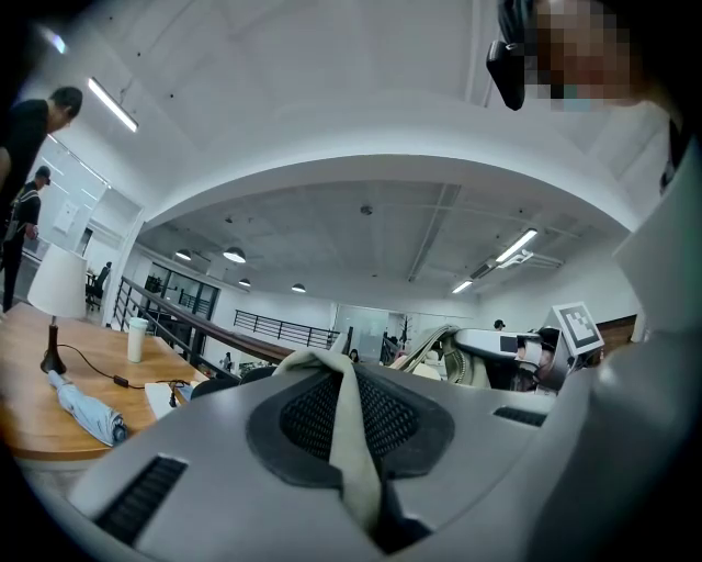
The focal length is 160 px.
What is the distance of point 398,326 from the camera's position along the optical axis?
5623mm

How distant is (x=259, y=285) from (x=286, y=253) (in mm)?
2391

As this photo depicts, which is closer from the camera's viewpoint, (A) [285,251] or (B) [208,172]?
(B) [208,172]

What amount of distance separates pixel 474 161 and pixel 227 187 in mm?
1982

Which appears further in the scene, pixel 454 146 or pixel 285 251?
pixel 285 251

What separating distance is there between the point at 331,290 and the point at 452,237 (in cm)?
419.1

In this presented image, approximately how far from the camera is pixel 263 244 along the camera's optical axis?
4.698m

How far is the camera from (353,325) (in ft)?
19.508

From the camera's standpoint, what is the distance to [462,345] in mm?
173

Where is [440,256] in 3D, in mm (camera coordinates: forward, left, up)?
(4138, -2500, 698)

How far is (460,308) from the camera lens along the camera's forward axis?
5.260 meters

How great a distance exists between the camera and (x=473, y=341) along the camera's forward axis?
0.164m

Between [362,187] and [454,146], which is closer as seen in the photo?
[454,146]

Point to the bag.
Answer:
(354, 439)

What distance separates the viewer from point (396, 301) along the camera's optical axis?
5612mm

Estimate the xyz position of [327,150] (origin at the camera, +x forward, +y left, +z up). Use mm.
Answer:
(994, 149, 934)

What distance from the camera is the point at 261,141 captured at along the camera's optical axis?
141.1 centimetres

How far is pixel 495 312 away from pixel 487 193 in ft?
13.968
